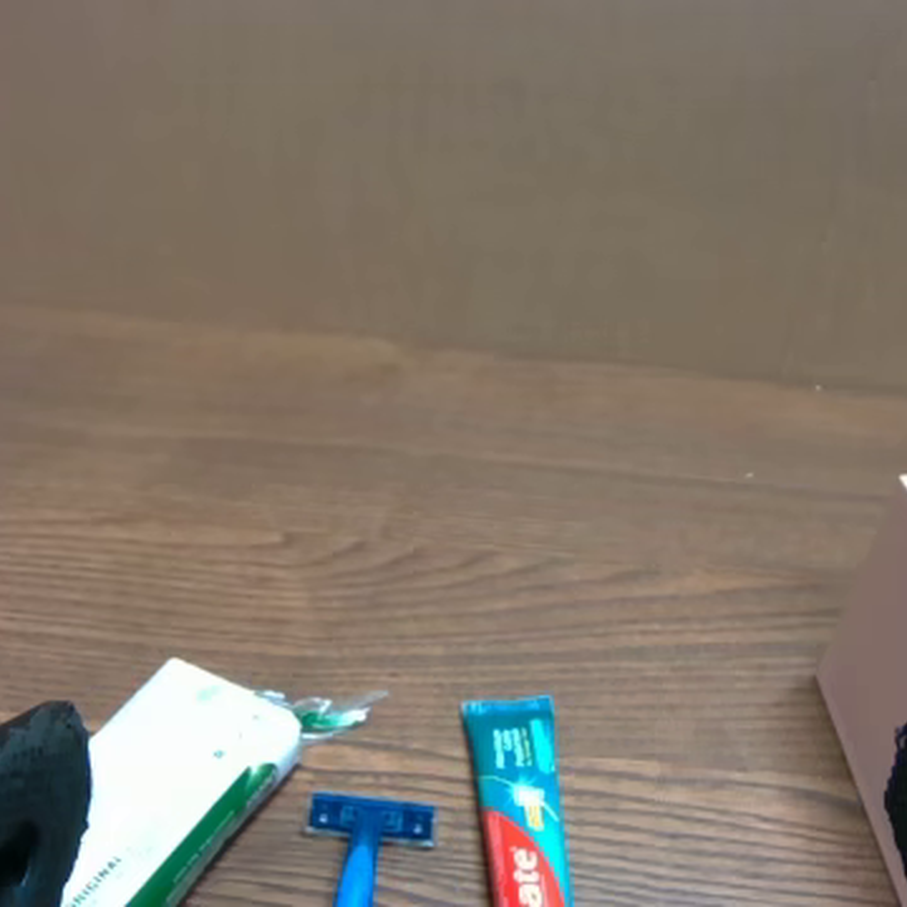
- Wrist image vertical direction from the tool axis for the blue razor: down
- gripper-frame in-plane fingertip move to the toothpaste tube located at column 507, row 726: right 0.4 centimeters, then down 14.8 centimeters
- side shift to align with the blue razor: left 4.0 centimeters
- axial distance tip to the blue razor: 11.1 centimeters
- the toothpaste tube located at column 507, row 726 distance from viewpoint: 29.9 centimeters
